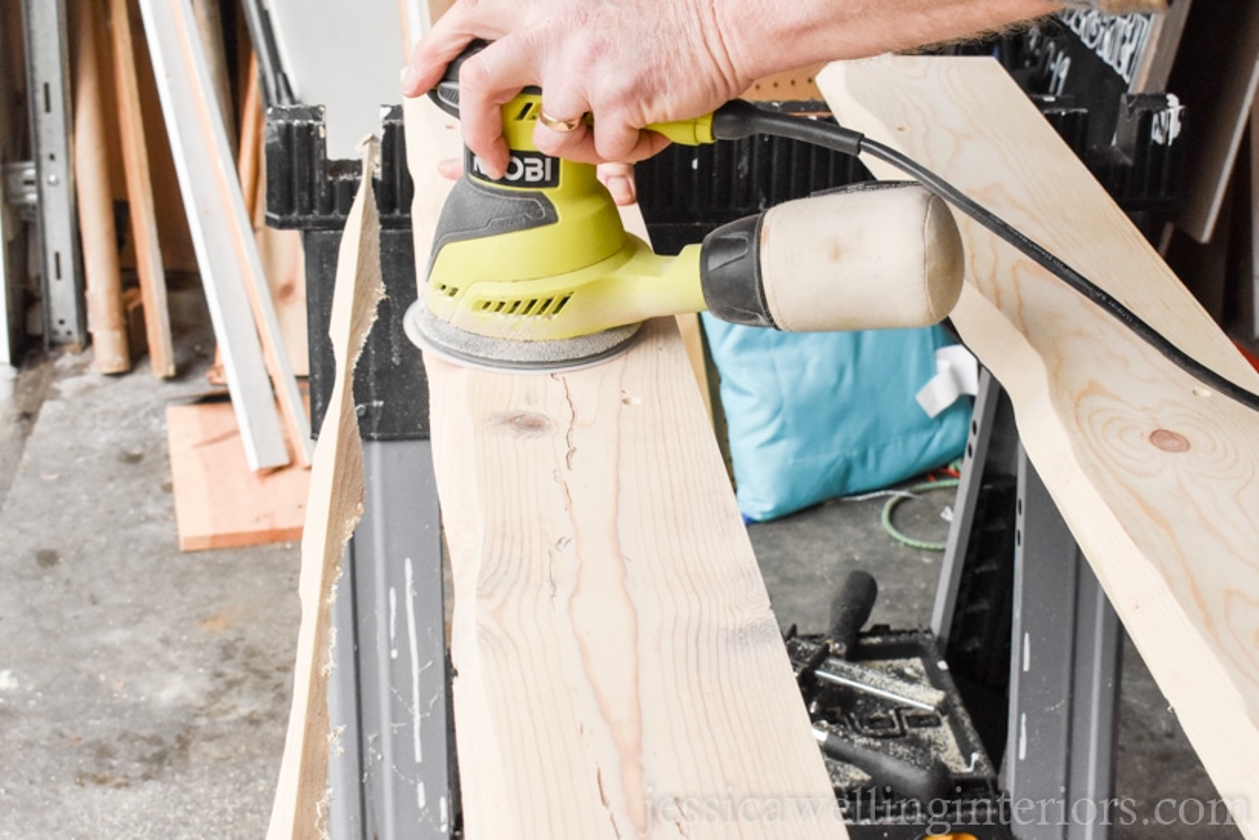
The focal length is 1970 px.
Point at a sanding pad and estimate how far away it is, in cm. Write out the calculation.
Position in the image: (513, 350)
Endpoints: (409, 335), (624, 350)
Apparent span = √((624 − 409)² + (350 − 335)²) = 216 px
Real span ≈ 11.8 cm
Depth = focal length × real span / apparent span = 1970 × 11.8 / 216 = 107.6 cm
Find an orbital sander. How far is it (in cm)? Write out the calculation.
Position in the image: (611, 283)
Endpoints: (432, 260), (961, 251)
Apparent span = √((961 − 432)² + (260 − 251)²) = 529 px
Real span ≈ 28.8 cm
Depth = focal length × real span / apparent span = 1970 × 28.8 / 529 = 107.3 cm
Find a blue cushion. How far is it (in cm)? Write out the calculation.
Position in the image: (829, 412)
Endpoints: (725, 412), (968, 412)
Apparent span = 968 − 725 = 243 px
Real span ≈ 23.5 cm
Depth = focal length × real span / apparent span = 1970 × 23.5 / 243 = 190.5 cm
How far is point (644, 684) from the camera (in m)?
0.897
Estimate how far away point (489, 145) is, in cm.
104.9
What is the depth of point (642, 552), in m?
0.951
